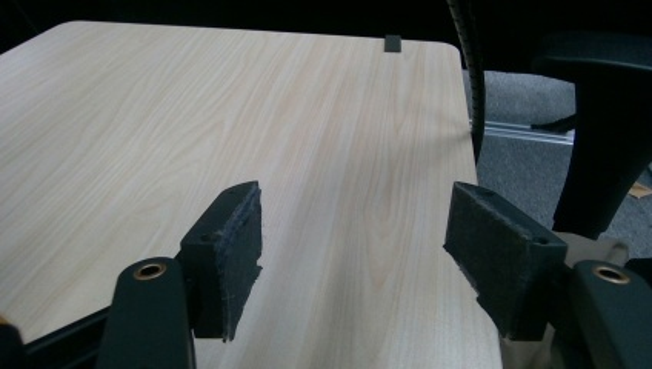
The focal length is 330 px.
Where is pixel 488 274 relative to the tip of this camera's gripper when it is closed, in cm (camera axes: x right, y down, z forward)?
(3.1, 1.5, -3.1)

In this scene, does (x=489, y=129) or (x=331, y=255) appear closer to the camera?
(x=331, y=255)

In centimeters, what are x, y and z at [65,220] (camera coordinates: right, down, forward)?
(-19.8, 2.7, 25.1)

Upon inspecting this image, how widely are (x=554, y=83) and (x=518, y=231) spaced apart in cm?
185.0

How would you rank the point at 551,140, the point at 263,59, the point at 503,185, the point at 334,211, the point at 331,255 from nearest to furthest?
the point at 331,255 < the point at 334,211 < the point at 263,59 < the point at 503,185 < the point at 551,140

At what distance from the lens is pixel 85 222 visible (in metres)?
0.249

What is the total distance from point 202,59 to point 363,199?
30.4 centimetres

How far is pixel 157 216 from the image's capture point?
0.252m

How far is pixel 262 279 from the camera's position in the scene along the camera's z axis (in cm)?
21.4

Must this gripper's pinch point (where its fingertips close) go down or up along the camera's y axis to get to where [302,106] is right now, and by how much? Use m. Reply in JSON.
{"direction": "up", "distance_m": 0.088}

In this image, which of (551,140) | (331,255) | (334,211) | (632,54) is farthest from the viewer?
(551,140)

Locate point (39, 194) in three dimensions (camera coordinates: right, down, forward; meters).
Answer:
(-0.234, 0.008, 0.270)

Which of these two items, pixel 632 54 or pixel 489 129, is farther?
pixel 489 129

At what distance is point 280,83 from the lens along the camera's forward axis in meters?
0.379

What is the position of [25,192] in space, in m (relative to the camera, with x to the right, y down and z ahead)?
(-0.246, 0.007, 0.271)

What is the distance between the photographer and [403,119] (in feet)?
1.073

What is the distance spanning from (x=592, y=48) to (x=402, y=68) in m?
0.182

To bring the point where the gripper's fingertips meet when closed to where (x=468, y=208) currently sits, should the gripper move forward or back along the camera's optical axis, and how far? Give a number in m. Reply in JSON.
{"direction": "back", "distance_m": 0.022}

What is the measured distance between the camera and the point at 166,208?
0.257m

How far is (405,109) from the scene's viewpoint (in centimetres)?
33.8

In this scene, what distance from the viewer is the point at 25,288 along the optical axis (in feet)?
0.700

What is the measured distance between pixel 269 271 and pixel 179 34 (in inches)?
16.42

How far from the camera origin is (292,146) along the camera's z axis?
0.994 feet

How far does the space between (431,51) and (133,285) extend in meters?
0.441

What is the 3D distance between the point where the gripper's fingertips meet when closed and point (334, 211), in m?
0.138

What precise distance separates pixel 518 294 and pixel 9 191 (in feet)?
1.194

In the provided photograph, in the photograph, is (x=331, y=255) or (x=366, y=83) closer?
(x=331, y=255)
